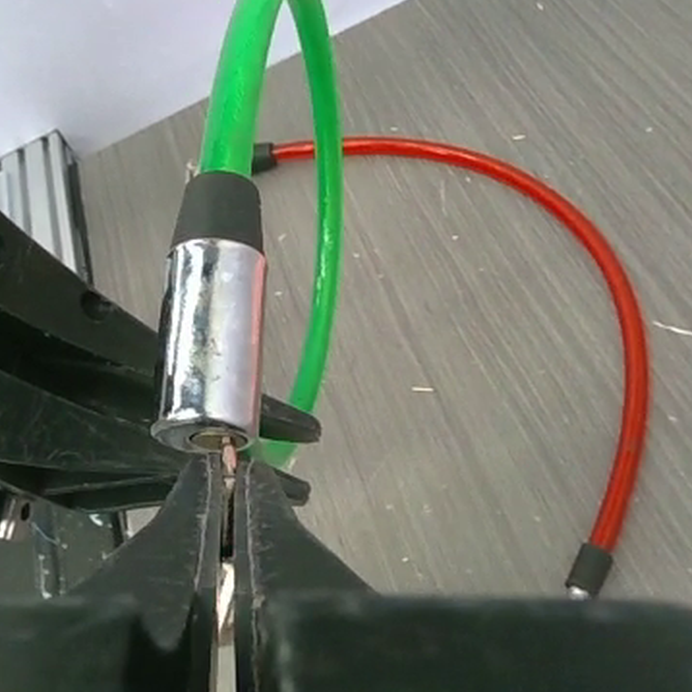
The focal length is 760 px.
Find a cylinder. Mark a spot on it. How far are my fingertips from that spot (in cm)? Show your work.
Where the fingertips would meet: pixel (229, 474), depth ≈ 14.9 cm
Cylinder: pixel (215, 277), depth ≈ 15.1 cm
Forward = object depth - fingertip depth = 15.1 - 14.9 = 0.2 cm
Right of the fingertips ≈ -0.3 cm
Down from the fingertips ≈ -3.9 cm
Distance = sqrt(forward^2 + right^2 + down^2) = sqrt(0.2^2 + (-0.3)^2 + (-3.9)^2) = 3.9 cm
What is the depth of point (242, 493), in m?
0.122
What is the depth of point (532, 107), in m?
0.586
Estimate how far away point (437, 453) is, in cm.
47.4
